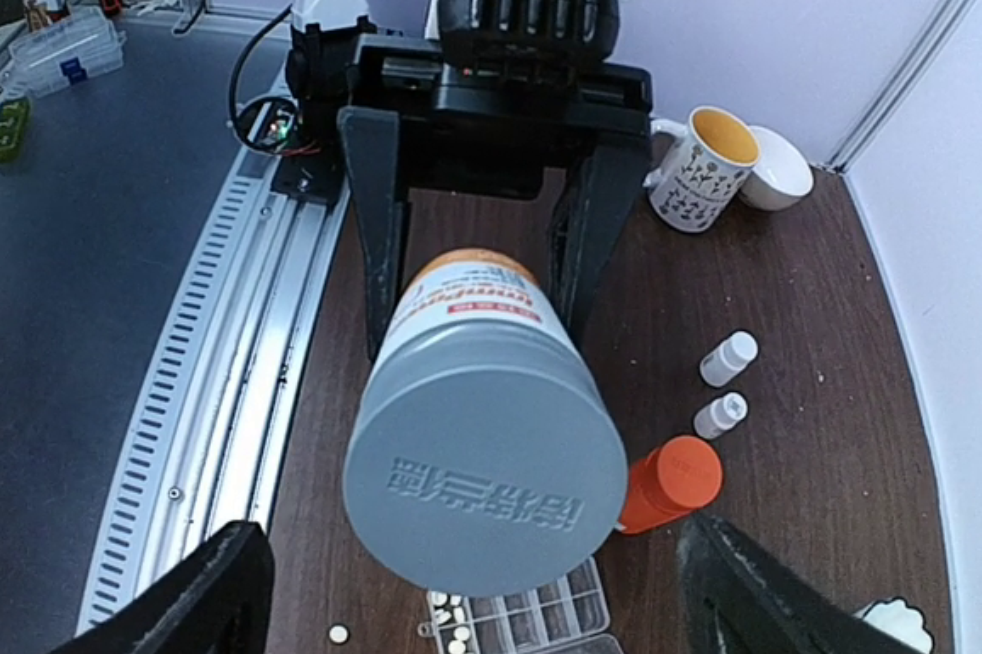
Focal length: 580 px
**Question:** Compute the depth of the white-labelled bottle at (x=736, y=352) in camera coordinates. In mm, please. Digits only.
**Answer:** 470

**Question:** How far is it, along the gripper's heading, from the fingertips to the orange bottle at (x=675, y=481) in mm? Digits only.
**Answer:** 187

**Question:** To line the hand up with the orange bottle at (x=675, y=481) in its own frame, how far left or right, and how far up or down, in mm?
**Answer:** right by 134; down by 189

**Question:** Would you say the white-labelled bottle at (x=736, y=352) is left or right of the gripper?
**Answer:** right

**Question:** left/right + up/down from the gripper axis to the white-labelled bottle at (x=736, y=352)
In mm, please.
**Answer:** right by 237; down by 187

